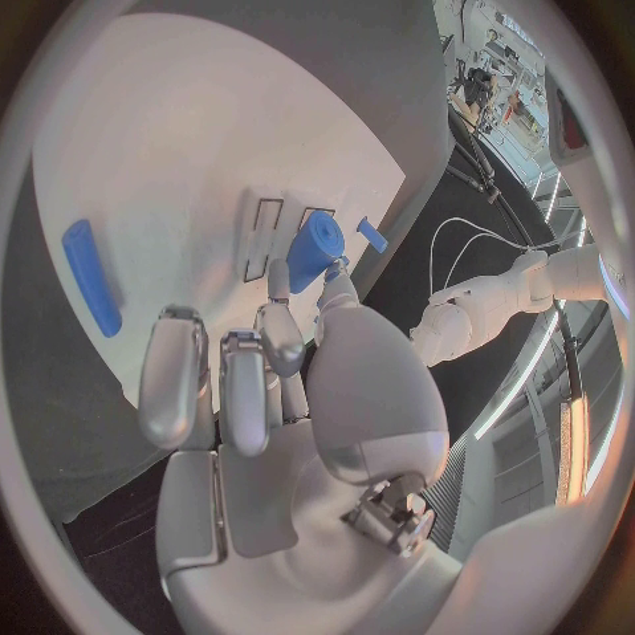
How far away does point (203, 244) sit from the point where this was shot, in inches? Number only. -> 3.5
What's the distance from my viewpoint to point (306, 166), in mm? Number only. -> 107
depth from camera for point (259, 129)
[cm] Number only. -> 6.8
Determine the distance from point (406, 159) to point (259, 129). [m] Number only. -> 0.240
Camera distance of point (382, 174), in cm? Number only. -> 18.6
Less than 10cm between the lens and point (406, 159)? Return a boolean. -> false
